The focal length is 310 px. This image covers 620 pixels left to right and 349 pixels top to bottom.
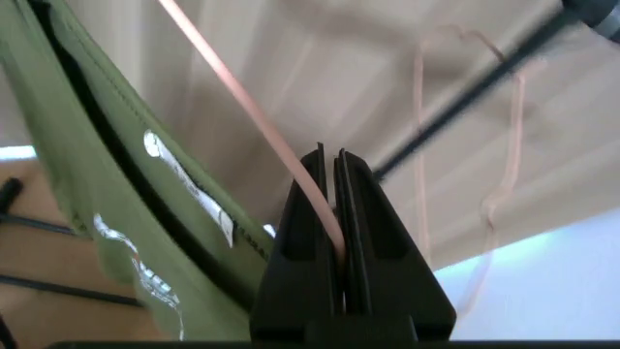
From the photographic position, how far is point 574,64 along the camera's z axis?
1.971ft

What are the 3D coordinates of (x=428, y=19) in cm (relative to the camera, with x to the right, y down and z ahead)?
(20.7, -26.3, 52.9)

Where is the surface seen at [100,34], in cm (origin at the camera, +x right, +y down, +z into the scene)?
(-38.6, -26.3, 58.1)

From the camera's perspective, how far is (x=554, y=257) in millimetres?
834

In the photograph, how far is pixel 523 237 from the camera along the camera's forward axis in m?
0.869

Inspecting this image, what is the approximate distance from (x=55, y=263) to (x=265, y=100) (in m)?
0.759

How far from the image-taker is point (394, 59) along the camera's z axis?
0.594 meters

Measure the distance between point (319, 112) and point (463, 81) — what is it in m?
0.312

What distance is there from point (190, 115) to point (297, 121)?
0.261 meters

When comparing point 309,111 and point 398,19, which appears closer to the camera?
point 398,19

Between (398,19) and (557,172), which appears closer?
(398,19)

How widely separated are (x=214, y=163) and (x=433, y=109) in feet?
2.012

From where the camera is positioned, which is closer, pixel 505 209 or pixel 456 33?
pixel 456 33

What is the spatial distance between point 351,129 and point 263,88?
9.22 inches

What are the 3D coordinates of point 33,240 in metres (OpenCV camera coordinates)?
(-0.768, 0.186, 0.872)

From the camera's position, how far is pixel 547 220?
80.4 cm

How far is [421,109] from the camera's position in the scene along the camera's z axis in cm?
70.6

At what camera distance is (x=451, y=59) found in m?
0.610

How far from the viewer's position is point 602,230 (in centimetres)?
74.7

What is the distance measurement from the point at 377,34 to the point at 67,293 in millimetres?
1021

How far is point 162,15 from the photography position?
544mm
